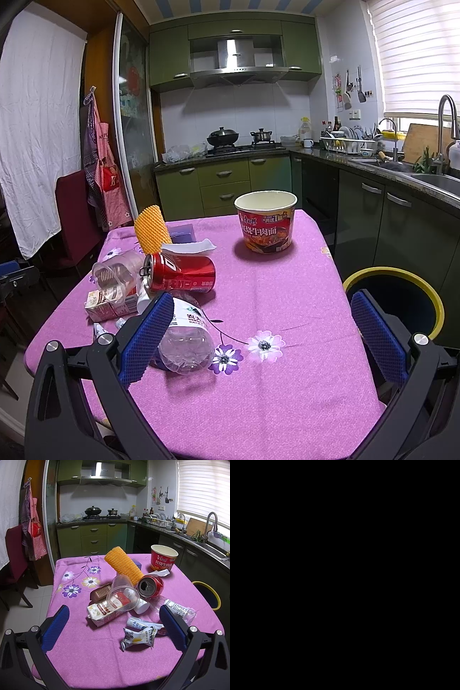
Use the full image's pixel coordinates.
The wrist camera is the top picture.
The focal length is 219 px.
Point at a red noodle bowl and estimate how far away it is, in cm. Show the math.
Location: (266, 221)
Edge pixels: (239, 221), (293, 221)
Apparent span = 293 - 239 = 54 px
True span: about 11.1 cm
Depth = focal length * true span / apparent span = 219 * 11.1 / 54 = 45.0 cm
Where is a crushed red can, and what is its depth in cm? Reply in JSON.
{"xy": [178, 272], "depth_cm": 30.2}
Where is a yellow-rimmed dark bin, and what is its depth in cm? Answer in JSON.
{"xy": [435, 301], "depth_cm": 32.6}
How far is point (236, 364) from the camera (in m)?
0.237
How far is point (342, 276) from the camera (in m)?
1.317
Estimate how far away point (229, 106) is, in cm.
210.4
